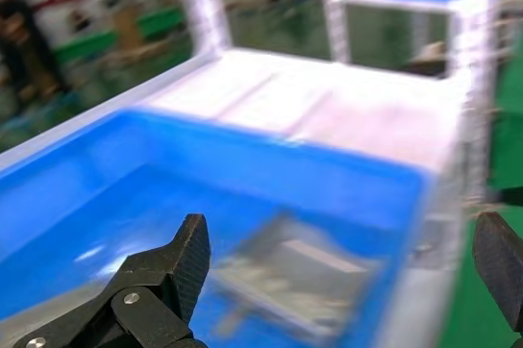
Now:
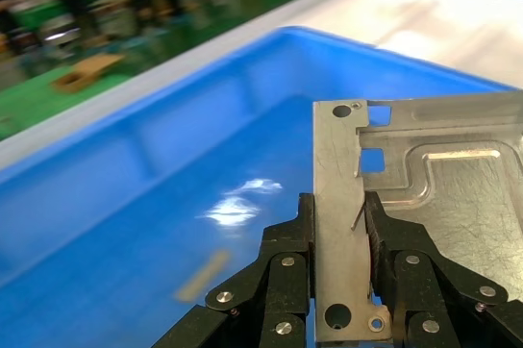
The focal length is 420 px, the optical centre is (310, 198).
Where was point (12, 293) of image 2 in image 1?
out of view
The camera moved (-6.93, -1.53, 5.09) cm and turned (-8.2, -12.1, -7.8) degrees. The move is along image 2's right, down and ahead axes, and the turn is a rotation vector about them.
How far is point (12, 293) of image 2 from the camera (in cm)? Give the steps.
Same point in image 1: out of view, so can't triangulate
Depth by eye ≈ 30.5 cm
